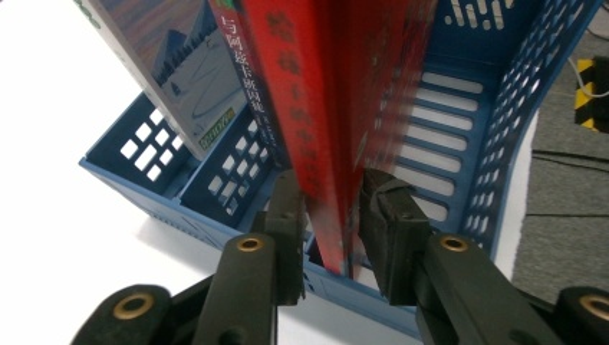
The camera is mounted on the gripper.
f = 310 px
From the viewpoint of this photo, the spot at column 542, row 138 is 39.7in away.
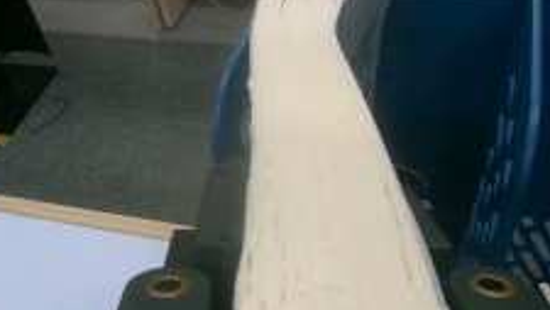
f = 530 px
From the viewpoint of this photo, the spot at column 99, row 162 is 54.5in away.
